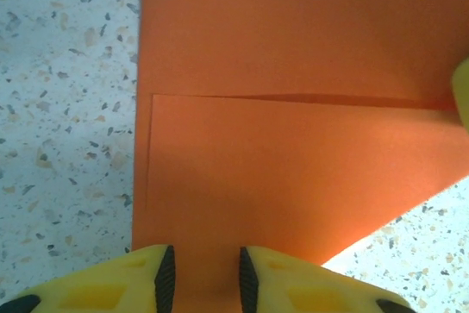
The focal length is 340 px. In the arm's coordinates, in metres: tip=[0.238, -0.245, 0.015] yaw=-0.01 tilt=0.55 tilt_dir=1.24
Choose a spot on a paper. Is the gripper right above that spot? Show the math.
Paper: pixel (289, 61)
Going straight down, the gripper lands at: (204, 256)
Error right in the image ~ 0.024 m
Error up in the image ~ 0.058 m
Image right, in the arm's axes = (cos(yaw), sin(yaw)) = (cos(-0.01), sin(-0.01)) = (1.000, -0.010)
Image up, in the arm's axes = (-sin(yaw), cos(yaw)) = (0.010, 1.000)
Move = error right * image right + error up * image up = 0.024 * (1.000, -0.010) + 0.058 * (0.010, 1.000) = (0.025, 0.058) m
New position = tip + move = (0.238, -0.245) + (0.025, 0.058) = (0.263, -0.187) m
Length of the move = sqrt(0.025**2 + 0.058**2) = 0.063 m
Lined up (within 0.02 m)? 0.063 >= 0.02, so no
